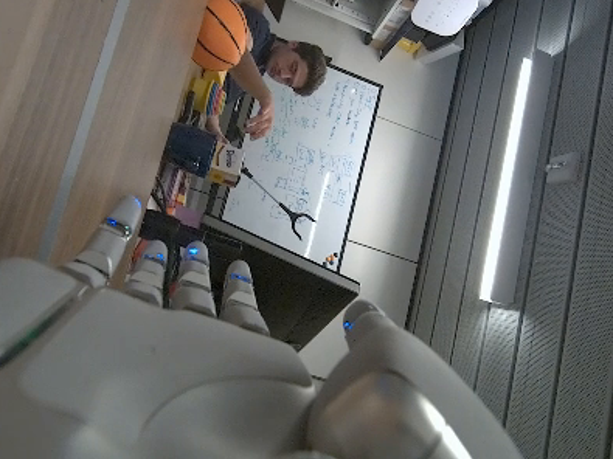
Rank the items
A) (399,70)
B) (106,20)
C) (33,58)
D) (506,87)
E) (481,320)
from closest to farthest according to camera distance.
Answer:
(33,58)
(106,20)
(481,320)
(506,87)
(399,70)

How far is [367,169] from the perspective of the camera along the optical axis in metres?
2.471

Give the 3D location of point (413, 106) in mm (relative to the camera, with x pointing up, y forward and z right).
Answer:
(827, 2598, 756)

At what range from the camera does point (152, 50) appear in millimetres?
323

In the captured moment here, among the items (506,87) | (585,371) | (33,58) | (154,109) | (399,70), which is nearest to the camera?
(33,58)

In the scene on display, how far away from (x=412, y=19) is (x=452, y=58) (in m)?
0.812

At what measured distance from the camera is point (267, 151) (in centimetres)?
205.2

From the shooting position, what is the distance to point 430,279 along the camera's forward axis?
2.345m

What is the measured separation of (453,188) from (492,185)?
12.14 inches

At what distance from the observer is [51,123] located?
18.3 centimetres

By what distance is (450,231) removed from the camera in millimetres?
2303

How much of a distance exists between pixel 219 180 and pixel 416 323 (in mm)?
1912

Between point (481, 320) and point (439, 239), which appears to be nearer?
point (481, 320)

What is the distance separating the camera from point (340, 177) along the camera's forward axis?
214.6 centimetres

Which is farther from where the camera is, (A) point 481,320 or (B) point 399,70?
(B) point 399,70

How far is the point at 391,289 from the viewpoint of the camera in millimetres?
2455

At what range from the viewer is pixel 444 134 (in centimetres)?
264.1

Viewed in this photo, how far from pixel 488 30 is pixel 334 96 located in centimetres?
120.6

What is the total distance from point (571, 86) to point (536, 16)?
0.593 m

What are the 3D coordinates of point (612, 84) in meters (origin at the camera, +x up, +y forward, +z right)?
(0.566, 1.609, 1.271)

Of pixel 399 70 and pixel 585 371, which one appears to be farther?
pixel 399 70

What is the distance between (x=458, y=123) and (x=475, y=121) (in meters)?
0.163

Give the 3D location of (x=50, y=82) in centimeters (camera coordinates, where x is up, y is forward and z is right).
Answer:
(7.3, 17.1, -13.9)
